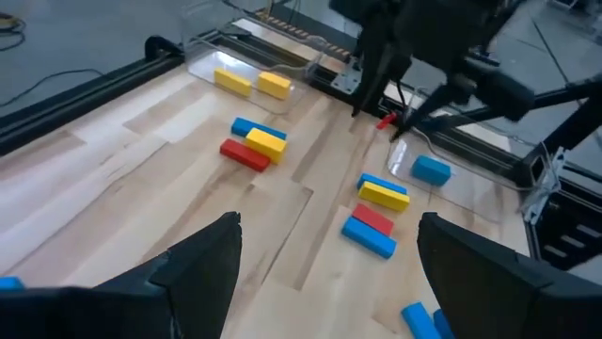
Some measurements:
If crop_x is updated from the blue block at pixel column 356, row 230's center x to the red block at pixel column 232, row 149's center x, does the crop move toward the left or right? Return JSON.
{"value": "left"}
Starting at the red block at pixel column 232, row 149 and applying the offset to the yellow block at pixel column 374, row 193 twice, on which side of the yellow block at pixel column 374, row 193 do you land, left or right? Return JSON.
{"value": "right"}
